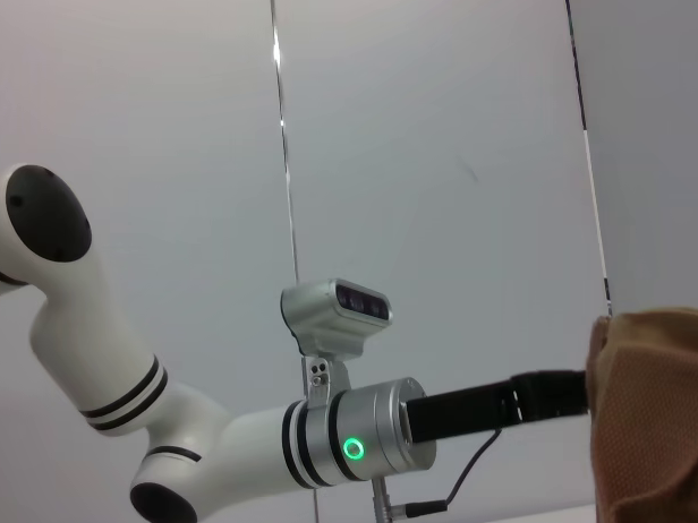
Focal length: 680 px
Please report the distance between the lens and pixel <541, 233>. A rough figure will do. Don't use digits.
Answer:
ninety-seven centimetres
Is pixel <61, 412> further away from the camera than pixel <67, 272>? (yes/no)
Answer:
yes
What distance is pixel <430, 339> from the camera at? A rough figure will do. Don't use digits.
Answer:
ninety-three centimetres
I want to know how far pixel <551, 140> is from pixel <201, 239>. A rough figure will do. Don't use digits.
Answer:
fifty-one centimetres
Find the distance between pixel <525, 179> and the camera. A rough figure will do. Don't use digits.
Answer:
ninety-seven centimetres
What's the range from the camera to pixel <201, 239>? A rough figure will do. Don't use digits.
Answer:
eighty-nine centimetres
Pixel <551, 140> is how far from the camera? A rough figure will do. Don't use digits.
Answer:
ninety-nine centimetres
